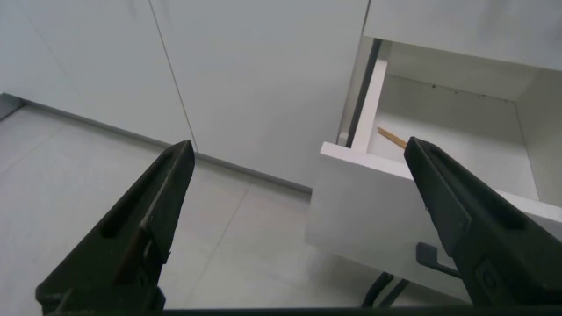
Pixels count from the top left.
depth excess of the point at x=46, y=120 over the point at x=246, y=41: 52.7 cm
depth excess of the point at x=61, y=95 over the point at x=471, y=105: 27.7 cm
depth excess of the point at x=336, y=282 over the point at x=316, y=80: 17.6 cm
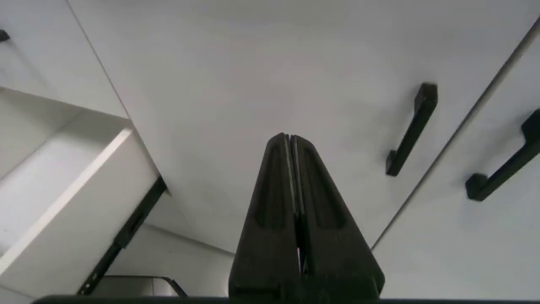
depth excess of the point at x=90, y=255 over the point at x=502, y=159: 18.3 cm
depth excess of the point at x=202, y=185 over the point at x=394, y=229: 11.0 cm
depth excess of the point at x=170, y=182 over the point at x=92, y=207: 12.3 cm
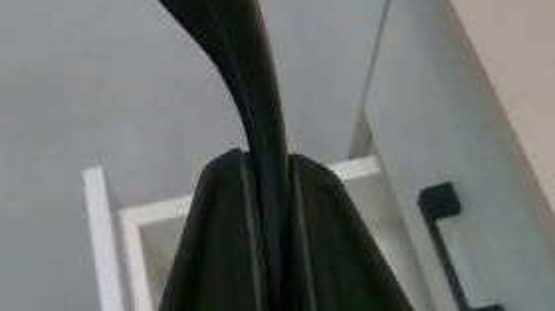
depth excess of the point at x=417, y=179 over the point at x=464, y=185: 8.5 cm
depth excess of the point at x=60, y=42 over the point at x=516, y=60: 96.3 cm
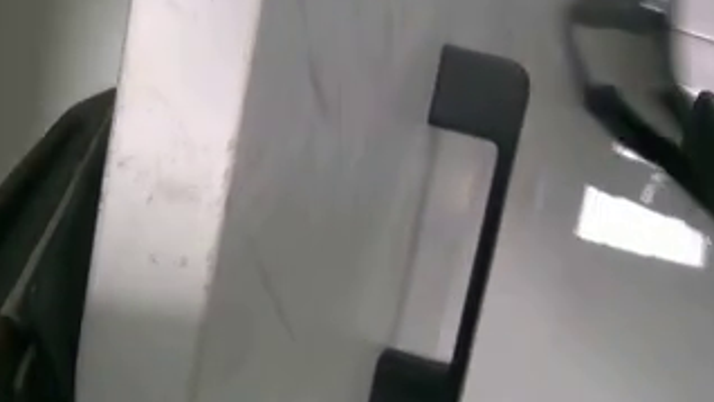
depth excess of the point at x=683, y=290 over the point at x=699, y=57: 24.1 cm
